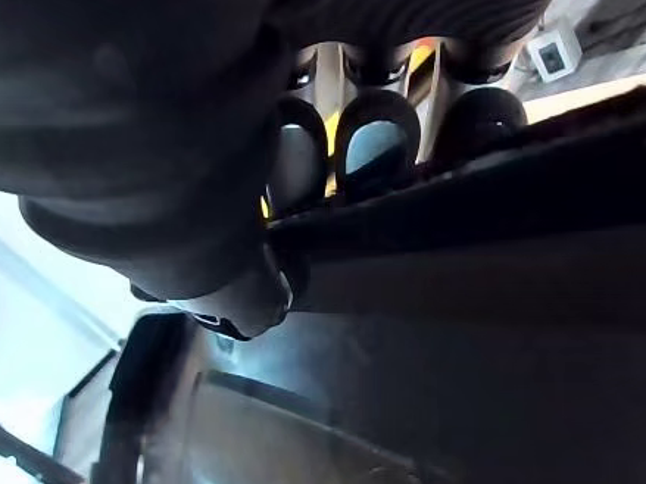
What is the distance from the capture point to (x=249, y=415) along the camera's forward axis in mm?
140

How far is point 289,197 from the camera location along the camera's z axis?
108 millimetres

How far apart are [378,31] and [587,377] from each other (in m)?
0.076

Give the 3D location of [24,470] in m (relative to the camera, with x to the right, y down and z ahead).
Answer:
(-0.549, 0.419, 0.762)

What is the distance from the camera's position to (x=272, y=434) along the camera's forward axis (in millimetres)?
131

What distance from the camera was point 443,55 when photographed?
0.310ft

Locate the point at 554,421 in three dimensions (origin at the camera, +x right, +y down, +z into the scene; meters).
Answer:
(0.046, 0.036, 0.090)

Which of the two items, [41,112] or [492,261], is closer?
[41,112]

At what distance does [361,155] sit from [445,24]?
0.033 m

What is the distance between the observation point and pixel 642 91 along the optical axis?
0.080 meters

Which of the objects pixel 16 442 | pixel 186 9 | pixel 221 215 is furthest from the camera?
pixel 16 442

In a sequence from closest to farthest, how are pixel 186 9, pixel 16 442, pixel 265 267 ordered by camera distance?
pixel 186 9, pixel 265 267, pixel 16 442

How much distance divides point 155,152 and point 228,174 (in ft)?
0.039

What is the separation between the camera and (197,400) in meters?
0.164

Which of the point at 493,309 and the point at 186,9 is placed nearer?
the point at 186,9

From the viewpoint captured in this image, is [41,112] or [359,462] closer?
[41,112]

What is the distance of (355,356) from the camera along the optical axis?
11.7 centimetres

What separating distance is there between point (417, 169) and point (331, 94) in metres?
0.028

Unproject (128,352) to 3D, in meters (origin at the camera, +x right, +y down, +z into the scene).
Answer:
(-0.090, 0.051, 0.199)

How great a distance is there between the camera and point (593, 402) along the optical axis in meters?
0.087

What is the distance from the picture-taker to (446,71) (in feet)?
0.319

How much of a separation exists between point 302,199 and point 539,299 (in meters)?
0.057
